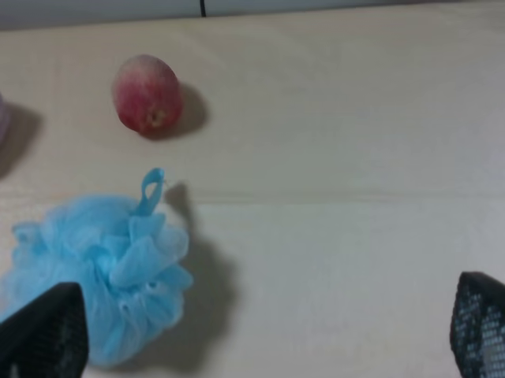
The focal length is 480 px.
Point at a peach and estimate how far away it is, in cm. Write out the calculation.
Location: (146, 88)
Edge pixels: (137, 56), (155, 130)
Span in the image = √((155 − 137)² + (130 − 56)²) = 76 px
Actual span ≈ 7.3 cm
Distance from the camera = focal length × actual span ÷ span in the image = 480 × 7.3 ÷ 76 = 46.1 cm
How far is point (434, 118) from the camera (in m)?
0.509
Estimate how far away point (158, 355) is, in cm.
41.4
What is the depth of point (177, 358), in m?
0.413
